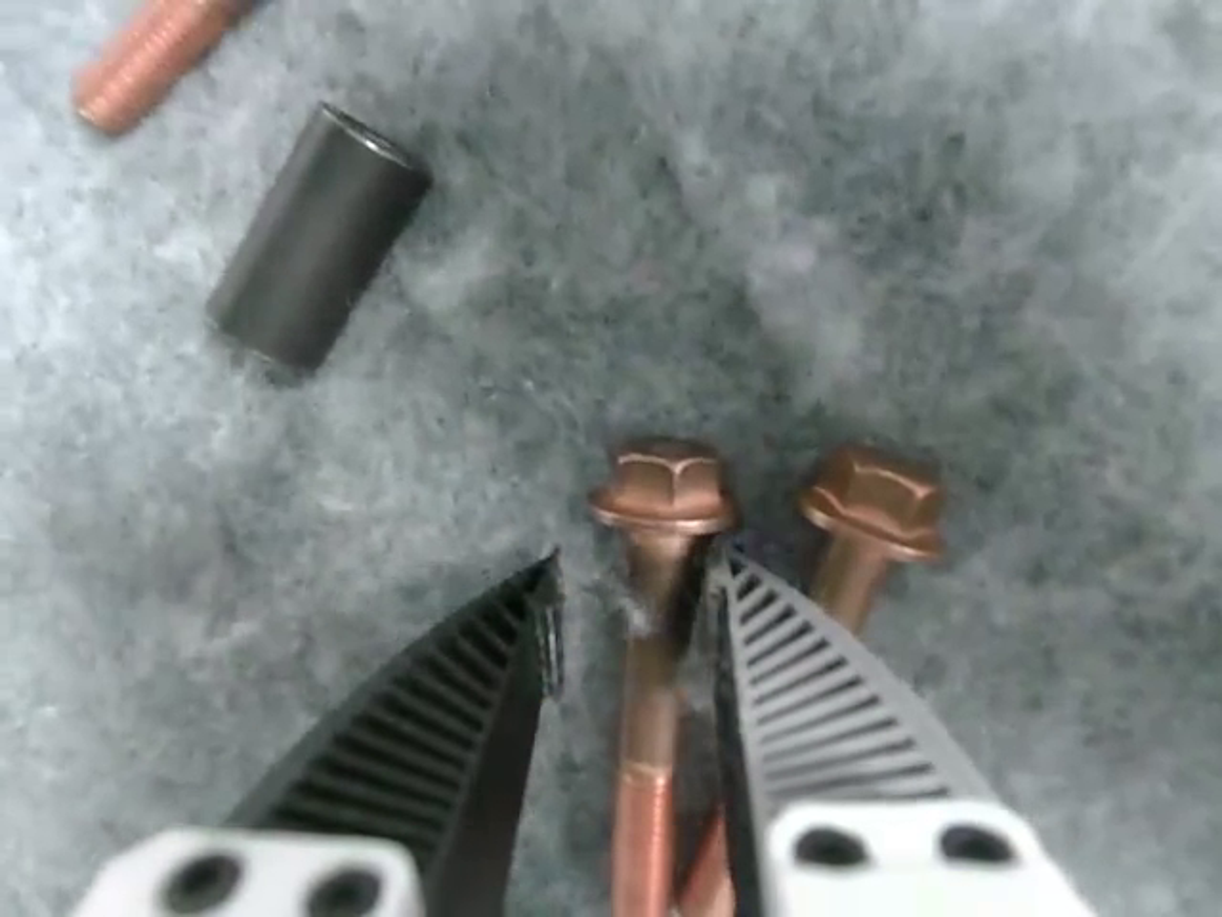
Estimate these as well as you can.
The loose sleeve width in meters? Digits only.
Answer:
0.018
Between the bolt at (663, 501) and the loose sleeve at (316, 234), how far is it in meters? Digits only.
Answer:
0.059
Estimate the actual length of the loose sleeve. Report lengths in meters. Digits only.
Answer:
0.034
